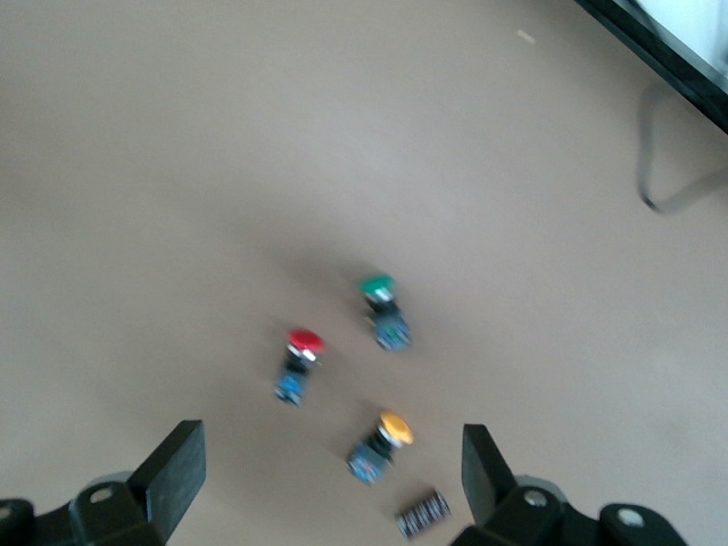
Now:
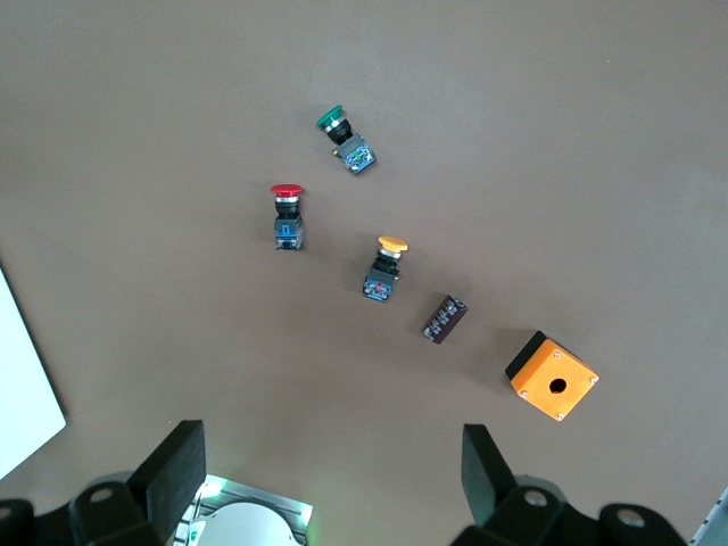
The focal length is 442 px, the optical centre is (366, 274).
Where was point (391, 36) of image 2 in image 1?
[464, 225]
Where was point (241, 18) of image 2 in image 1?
[319, 154]
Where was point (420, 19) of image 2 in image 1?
[497, 219]
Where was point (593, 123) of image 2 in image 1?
[628, 369]
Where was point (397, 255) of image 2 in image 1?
[395, 442]
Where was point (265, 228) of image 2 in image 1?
[267, 364]
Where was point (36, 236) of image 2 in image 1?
[7, 290]
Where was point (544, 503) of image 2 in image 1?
on the gripper
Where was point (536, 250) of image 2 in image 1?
[535, 471]
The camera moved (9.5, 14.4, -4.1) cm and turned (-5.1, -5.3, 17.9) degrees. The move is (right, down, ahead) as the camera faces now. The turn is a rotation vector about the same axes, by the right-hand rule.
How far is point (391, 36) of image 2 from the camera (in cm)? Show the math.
In image 1: (464, 225)
Lens distortion: small
With the camera's turn undone = (464, 225) rotated by (5.1, 5.3, -17.9) degrees = (482, 148)
Disparity in y = 148 - 36 = 112 px
Pixels from centre = 148 - 274 = -126 px
Depth = (focal length × move down - pixels from centre × move ahead) / disparity = (442 × 14.4 - (-126) × (-4.1)) / 112 = (6364.8 - 516.6) / 112 = 5848.2 / 112 = 52.2 cm
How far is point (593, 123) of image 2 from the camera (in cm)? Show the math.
In image 1: (628, 369)
Lens distortion: small
With the camera's turn undone = (628, 369) rotated by (5.1, 5.3, -17.9) degrees = (696, 238)
Disparity in y = 238 - 123 = 115 px
Pixels from centre = 238 - 274 = -36 px
Depth = (focal length × move down - pixels from centre × move ahead) / disparity = (442 × 14.4 - (-36) × (-4.1)) / 115 = (6364.8 - 147.6) / 115 = 6217.2 / 115 = 54.1 cm
